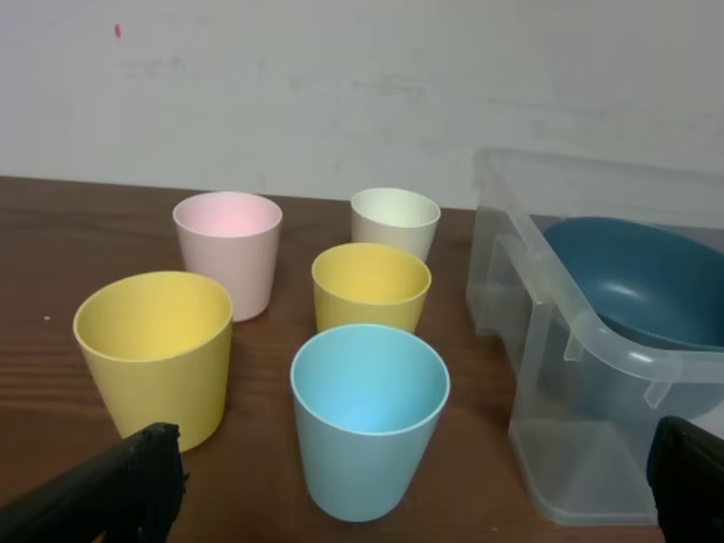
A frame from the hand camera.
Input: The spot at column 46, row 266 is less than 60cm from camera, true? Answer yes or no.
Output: yes
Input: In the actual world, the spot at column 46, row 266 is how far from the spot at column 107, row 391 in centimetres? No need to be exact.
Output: about 24cm
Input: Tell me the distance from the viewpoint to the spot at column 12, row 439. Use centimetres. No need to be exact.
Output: about 29cm
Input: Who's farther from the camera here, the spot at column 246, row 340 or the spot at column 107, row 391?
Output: the spot at column 246, row 340
